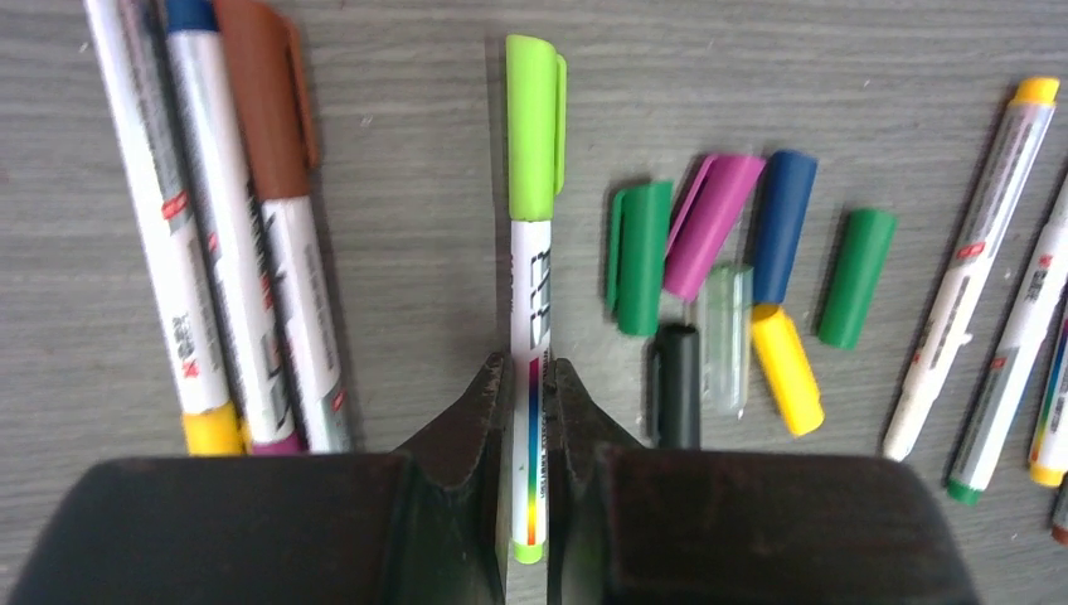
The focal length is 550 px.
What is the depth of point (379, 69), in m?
0.126
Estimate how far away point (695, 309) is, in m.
0.155
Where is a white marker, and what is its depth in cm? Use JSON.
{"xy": [1025, 122], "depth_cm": 15.8}
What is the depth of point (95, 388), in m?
0.130
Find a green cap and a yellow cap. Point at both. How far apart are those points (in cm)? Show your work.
Green cap: at (535, 66), depth ≈ 12.0 cm
Yellow cap: at (776, 340), depth ≈ 15.6 cm
Gap in the image plane ≈ 9.4 cm
Depth gap = 15.6 − 12.0 = 3.6 cm
Straight-line distance = √(gap in the image plane² + depth gap²) = √(9.4² + 3.6²) = 10.1 cm
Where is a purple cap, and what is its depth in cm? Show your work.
Pixel: (724, 182)
Edges: (669, 291), (737, 156)
Size in the image = √((737 − 669)² + (291 − 156)²) = 151 px
Actual size ≈ 3.9 cm
Distance = focal length × actual size / size in the image = 550 × 3.9 / 151 = 14.2 cm
